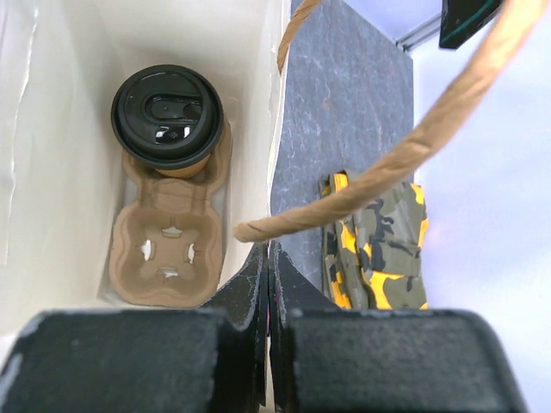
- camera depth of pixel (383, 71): 28.4 in
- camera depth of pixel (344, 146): 23.7 in
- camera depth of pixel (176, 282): 12.4 in
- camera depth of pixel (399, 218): 23.5 in
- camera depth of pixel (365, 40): 27.6 in
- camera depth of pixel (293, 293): 3.6 in
